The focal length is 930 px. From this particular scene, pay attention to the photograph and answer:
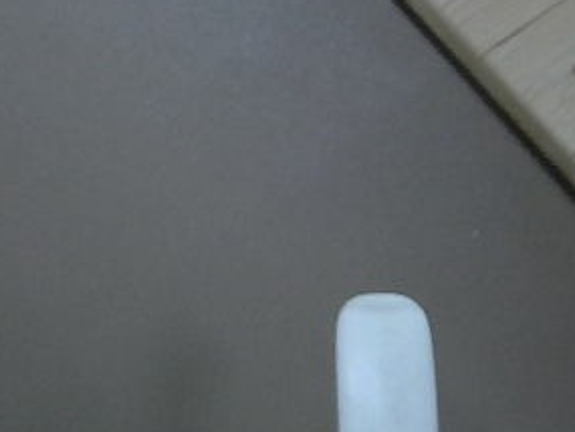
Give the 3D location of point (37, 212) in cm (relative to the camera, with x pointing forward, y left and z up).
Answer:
(32.1, 8.5, 0.1)

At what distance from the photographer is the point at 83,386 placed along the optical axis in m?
0.300

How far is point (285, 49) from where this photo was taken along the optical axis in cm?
33.0

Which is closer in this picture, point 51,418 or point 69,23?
point 51,418

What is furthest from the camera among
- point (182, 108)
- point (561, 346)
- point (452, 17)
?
point (182, 108)

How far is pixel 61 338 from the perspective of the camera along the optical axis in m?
0.306

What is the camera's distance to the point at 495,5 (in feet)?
1.007

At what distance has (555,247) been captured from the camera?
294mm

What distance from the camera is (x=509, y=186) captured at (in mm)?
302

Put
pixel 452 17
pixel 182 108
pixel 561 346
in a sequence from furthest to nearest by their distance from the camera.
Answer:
pixel 182 108 → pixel 452 17 → pixel 561 346

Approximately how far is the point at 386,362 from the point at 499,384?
0.513ft

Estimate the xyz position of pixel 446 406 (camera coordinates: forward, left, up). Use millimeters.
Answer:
(283, -48, -57)

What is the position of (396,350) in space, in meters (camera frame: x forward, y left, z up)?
(0.138, -0.016, -0.019)

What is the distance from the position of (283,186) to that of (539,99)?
0.088 m

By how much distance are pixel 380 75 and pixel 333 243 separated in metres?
0.063

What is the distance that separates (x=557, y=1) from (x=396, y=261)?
102mm

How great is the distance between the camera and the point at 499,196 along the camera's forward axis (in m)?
0.302

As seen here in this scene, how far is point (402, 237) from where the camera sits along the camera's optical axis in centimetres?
30.2

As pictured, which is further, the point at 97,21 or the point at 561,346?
the point at 97,21

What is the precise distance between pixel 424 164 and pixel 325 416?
8.7 cm

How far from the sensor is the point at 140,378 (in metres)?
0.298

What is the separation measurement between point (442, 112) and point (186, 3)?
0.104 metres

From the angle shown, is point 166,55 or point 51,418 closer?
point 51,418
